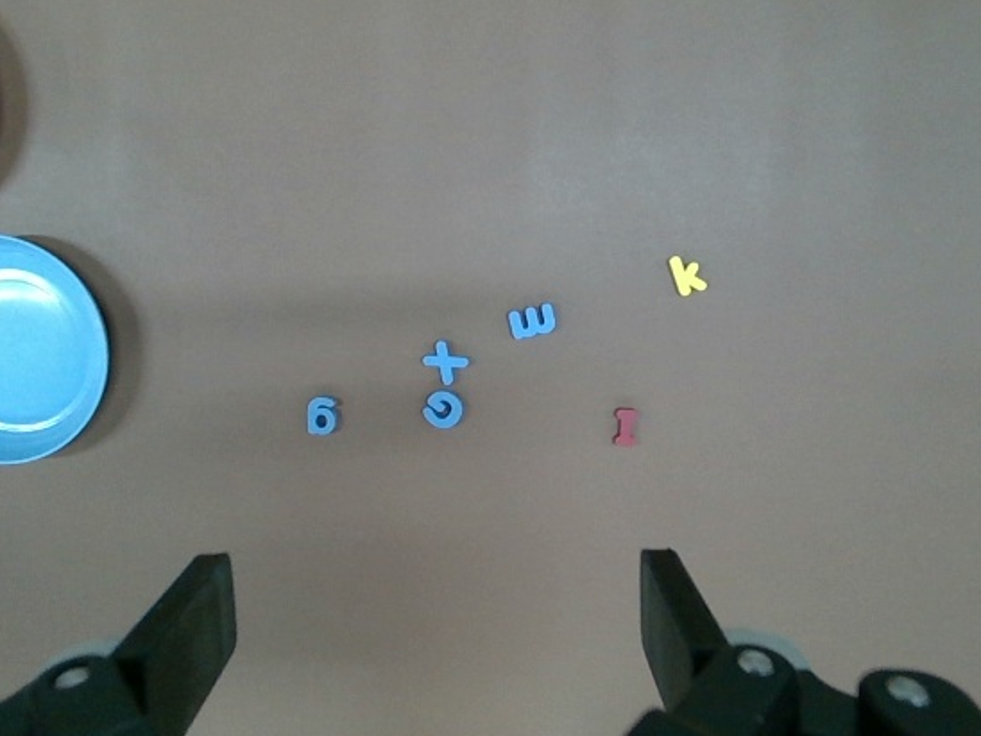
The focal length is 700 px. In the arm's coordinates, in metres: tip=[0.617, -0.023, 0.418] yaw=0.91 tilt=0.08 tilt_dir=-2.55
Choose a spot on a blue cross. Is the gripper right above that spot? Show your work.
Blue cross: at (441, 360)
Going straight down, the gripper lands at: (504, 334)
Offset right in the image ≈ -0.053 m
Offset up in the image ≈ -0.021 m
Image right, in the arm's axes = (cos(yaw), sin(yaw)) = (cos(0.91), sin(0.91)) = (0.614, 0.790)
Image up, in the arm's axes = (-sin(yaw), cos(yaw)) = (-0.790, 0.614)
Move = offset right × image right + offset up × image up = -0.053 × (0.614, 0.790) + (-0.021) × (-0.790, 0.614) = (-0.016, -0.055) m
Target = tip + move = (0.617, -0.023) + (-0.016, -0.055) = (0.601, -0.078) m
Length of the move = √((-0.016)² + (-0.055)²) = 0.057 m
Lined up (within 0.02 m)? 0.057 ≥ 0.02, so no
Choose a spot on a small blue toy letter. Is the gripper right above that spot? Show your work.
Small blue toy letter: at (528, 323)
Going straight down, the gripper lands at: (504, 334)
Offset right in the image ≈ 0.020 m
Offset up in the image ≈ 0.010 m
Image right, in the arm's axes = (cos(yaw), sin(yaw)) = (cos(0.91), sin(0.91)) = (0.614, 0.790)
Image up, in the arm's axes = (-sin(yaw), cos(yaw)) = (-0.790, 0.614)
Move = offset right × image right + offset up × image up = 0.020 × (0.614, 0.790) + 0.010 × (-0.790, 0.614) = (0.004, 0.022) m
Target = tip + move = (0.617, -0.023) + (0.004, 0.022) = (0.621, -0.001) m
Length of the move = √(0.004² + 0.022²) = 0.022 m
Lined up (within 0.02 m)? 0.022 ≥ 0.02, so no
